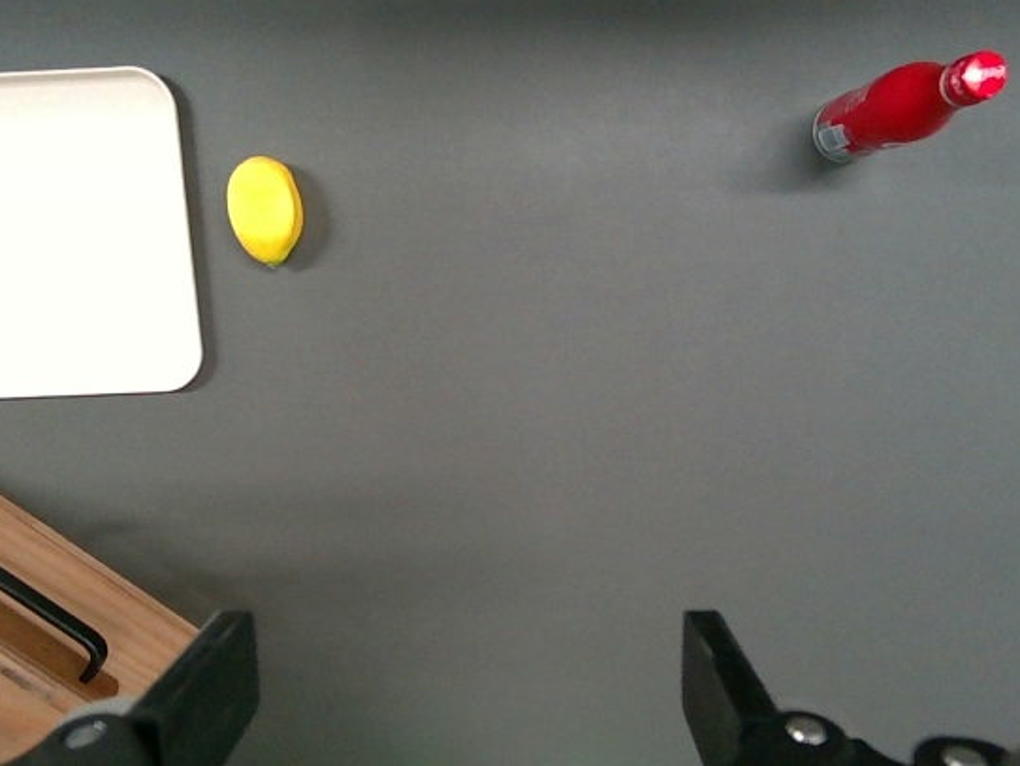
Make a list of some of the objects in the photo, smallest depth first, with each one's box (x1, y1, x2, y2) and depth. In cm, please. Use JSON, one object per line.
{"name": "red bottle", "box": [813, 51, 1007, 164], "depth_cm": 46.2}
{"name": "yellow lemon", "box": [226, 156, 303, 267], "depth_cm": 57.5}

